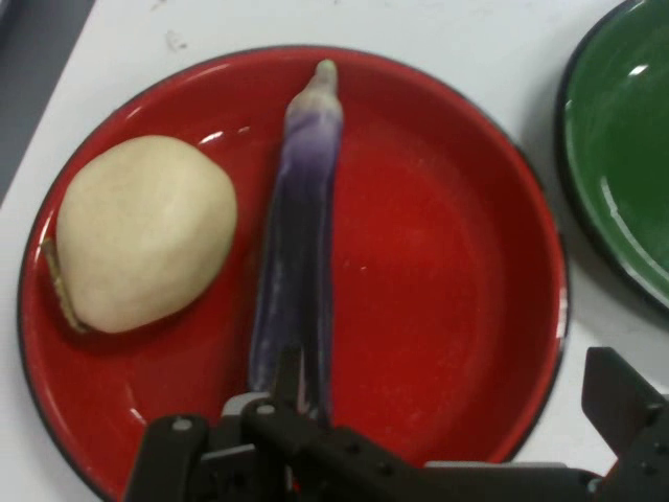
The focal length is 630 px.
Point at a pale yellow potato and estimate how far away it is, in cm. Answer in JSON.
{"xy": [141, 235], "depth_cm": 25.7}
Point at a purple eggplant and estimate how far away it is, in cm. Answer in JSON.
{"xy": [298, 252], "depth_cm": 27.7}
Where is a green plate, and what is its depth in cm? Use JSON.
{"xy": [627, 137], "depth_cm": 33.2}
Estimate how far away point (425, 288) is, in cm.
30.7
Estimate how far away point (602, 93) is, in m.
0.332
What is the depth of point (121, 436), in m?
0.276
